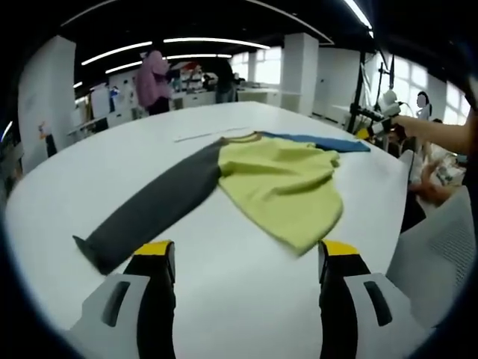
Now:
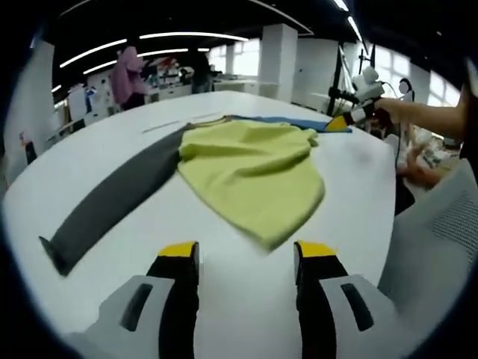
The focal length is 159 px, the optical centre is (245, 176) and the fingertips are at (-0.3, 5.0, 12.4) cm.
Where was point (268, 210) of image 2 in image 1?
[299, 224]
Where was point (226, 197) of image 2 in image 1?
[265, 212]
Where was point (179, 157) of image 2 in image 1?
[221, 173]
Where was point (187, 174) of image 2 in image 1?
[228, 189]
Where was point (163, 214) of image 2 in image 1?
[211, 223]
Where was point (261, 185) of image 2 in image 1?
[293, 202]
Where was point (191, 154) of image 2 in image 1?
[230, 170]
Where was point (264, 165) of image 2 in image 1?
[296, 185]
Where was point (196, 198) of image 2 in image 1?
[237, 211]
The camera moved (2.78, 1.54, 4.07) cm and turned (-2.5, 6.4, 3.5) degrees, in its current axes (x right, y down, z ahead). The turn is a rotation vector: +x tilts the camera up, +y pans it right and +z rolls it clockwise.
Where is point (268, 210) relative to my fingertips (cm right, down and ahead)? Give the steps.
In image 1: (299, 224)
Lens distortion: too large to triangulate
Estimated depth ≈ 17.3 cm
Right of the camera = (x − centre x) × depth ÷ focal length = (268 − 245) × 17.3 ÷ 159 = 2.5 cm
Down from the camera = (y − centre y) × depth ÷ focal length = (210 − 176) × 17.3 ÷ 159 = 3.7 cm
From the fingertips = (right, down, depth) − fingertips = (2.5, 3.7, 17.3) − (-0.3, 5.0, 12.4) = (2.8, -1.3, 4.9) cm
Between the fingers? no
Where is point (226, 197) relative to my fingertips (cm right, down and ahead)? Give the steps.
In image 1: (265, 212)
Lens distortion: small
Corrected for the turn = (265, 212) rotated by (2.5, -6.4, -3.5) degrees = (249, 204)
Parallax in x = 249 − 226 = 23 px
Pixels from centre = 249 − 245 = 4 px
Depth = (focal length × move right − pixels from centre × move ahead) ÷ parallax = (159 × 2.78 − 4 × 4.07) ÷ 23 = (442.02 − 16.28) ÷ 23 = 425.74 ÷ 23 = 18.5 cm
Right of the camera = (x − centre x) × depth ÷ focal length = (226 − 245) × 18.5 ÷ 159 = -2.2 cm
Down from the camera = (y − centre y) × depth ÷ focal length = (197 − 176) × 18.5 ÷ 159 = 2.4 cm
From the fingertips = (right, down, depth) − fingertips = (-2.2, 2.4, 18.5) − (-0.3, 5.0, 12.4) = (-1.9, -2.6, 6.1) cm
Between the fingers? no
